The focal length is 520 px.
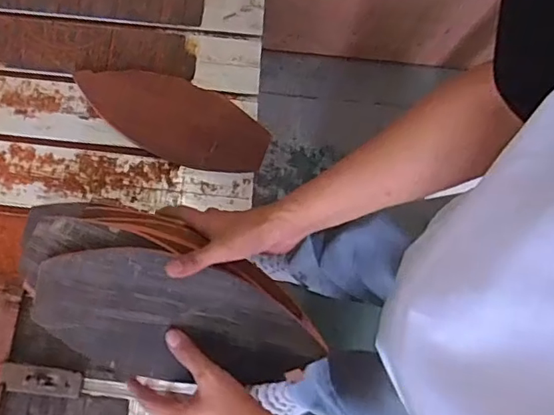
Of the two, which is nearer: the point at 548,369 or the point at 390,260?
the point at 548,369

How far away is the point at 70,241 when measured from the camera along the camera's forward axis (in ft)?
1.723

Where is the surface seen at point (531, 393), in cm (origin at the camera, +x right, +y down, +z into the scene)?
(13.4, 9.8, 34.6)

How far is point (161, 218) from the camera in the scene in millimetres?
586

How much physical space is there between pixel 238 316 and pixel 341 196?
0.159 m

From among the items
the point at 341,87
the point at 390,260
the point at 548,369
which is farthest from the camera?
the point at 341,87

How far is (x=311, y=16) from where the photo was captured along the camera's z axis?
1489 mm

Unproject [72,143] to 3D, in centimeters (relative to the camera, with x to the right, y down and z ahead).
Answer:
(-29.0, -8.9, 69.0)

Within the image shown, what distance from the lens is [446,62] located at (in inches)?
65.15

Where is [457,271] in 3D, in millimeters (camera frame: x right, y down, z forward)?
(124, 41, 424)

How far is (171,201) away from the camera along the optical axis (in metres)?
0.701

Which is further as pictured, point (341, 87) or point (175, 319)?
point (341, 87)

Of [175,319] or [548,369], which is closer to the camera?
[548,369]

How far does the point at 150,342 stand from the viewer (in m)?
0.541

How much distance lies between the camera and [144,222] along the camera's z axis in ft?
1.884

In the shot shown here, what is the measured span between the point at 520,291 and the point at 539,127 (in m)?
0.101

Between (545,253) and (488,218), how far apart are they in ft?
0.199

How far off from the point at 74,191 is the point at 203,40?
11.69 inches

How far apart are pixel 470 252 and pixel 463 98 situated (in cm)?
13.8

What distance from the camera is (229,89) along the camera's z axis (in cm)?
74.7

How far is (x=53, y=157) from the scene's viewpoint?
2.226ft

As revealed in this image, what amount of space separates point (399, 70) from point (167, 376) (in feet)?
4.383

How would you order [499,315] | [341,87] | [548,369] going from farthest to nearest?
[341,87]
[499,315]
[548,369]
